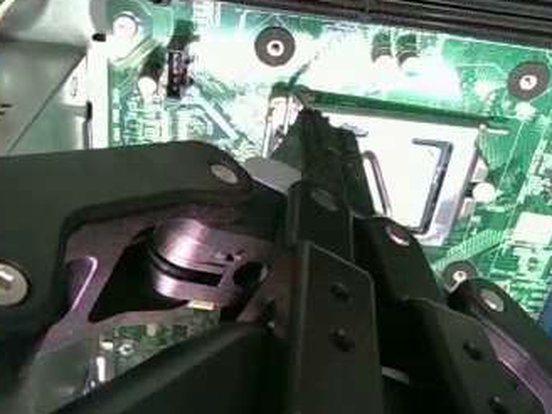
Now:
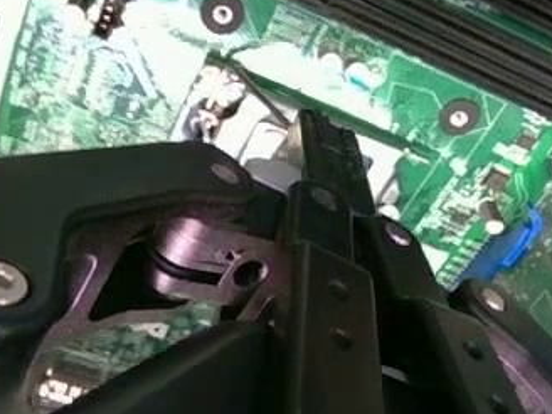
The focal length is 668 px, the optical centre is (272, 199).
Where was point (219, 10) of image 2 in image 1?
[272, 45]
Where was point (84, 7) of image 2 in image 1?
[155, 76]
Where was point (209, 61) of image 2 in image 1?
[275, 92]
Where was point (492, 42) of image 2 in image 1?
[538, 1]
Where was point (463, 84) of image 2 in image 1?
[522, 48]
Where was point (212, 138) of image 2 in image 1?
hidden
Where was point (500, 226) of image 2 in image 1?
out of view
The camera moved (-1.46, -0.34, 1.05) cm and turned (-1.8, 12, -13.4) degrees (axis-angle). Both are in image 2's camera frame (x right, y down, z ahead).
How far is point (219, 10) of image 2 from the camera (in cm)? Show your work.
Same point in image 1: (272, 45)
Lens distortion: small
Without the rotation = (272, 45) rotated by (1.8, -12, 13.4) degrees = (170, 8)
Disparity in x = 170 - 219 = -49 px
Pixels from centre = 170 - 272 = -102 px
Depth = (focal length * move right - pixels from centre * move ahead) / disparity = (668 * (-1.46) - (-102) * 1.05) / (-49) = (-975.28 - (-107.1)) / (-49) = -868.18 / (-49) = 17.7 cm
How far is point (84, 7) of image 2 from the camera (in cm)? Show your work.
Same point in image 1: (155, 76)
Lens distortion: small
Without the rotation = (155, 76) rotated by (1.8, -12, 13.4) degrees = (40, 4)
Disparity in x = 40 - 84 = -44 px
Pixels from centre = 40 - 272 = -232 px
Depth = (focal length * move right - pixels from centre * move ahead) / disparity = (668 * (-1.46) - (-232) * 1.05) / (-44) = (-975.28 - (-243.6)) / (-44) = -731.68 / (-44) = 16.6 cm
